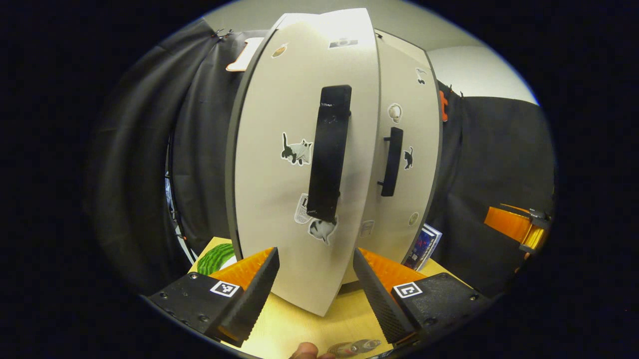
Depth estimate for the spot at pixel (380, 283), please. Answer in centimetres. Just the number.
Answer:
7.3
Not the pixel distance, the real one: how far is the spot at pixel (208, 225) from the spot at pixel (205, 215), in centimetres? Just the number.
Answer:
6.8
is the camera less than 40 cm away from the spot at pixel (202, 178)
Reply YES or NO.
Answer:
NO
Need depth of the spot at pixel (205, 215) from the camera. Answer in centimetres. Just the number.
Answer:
62.2
